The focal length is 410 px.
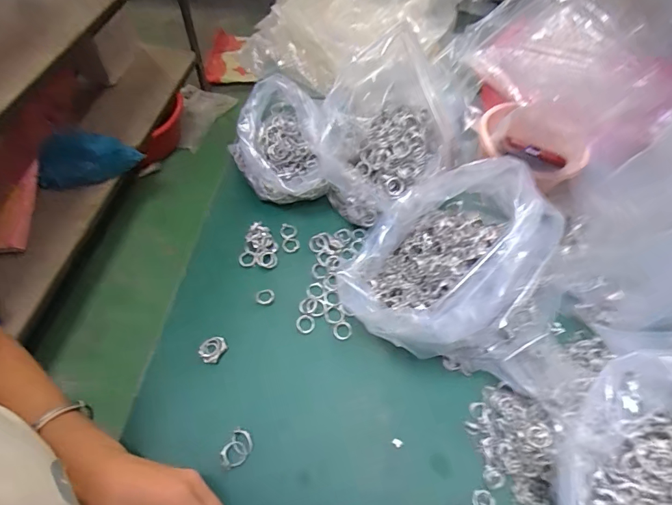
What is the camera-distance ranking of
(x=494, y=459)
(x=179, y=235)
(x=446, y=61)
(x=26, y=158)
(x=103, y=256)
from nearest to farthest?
1. (x=494, y=459)
2. (x=446, y=61)
3. (x=26, y=158)
4. (x=103, y=256)
5. (x=179, y=235)

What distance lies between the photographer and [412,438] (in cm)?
41.0

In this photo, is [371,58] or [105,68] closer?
[371,58]

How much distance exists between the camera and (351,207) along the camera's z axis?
1.740 feet

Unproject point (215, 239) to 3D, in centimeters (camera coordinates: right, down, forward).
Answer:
(-15.6, -1.7, 52.4)

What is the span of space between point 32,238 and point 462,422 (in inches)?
49.03

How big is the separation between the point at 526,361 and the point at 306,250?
28.3 cm

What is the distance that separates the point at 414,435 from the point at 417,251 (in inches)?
7.61

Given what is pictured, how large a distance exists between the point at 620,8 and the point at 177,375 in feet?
2.640

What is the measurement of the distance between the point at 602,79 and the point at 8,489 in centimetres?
76.2

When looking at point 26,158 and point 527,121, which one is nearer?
point 527,121

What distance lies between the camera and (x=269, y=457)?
389mm

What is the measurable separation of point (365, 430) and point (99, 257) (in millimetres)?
1105

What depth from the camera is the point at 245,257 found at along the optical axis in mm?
510

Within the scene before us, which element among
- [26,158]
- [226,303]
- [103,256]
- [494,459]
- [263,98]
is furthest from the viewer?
[103,256]

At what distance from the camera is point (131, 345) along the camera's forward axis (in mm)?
1313

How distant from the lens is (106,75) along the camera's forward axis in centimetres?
135.6

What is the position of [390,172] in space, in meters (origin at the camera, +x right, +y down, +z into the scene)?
(0.070, -0.103, 0.520)

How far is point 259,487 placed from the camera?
0.373 meters

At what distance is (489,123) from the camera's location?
22.50 inches

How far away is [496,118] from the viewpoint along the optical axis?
0.566 metres

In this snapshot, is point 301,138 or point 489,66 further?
point 489,66

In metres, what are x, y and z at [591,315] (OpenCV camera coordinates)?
(0.309, 0.077, 0.491)
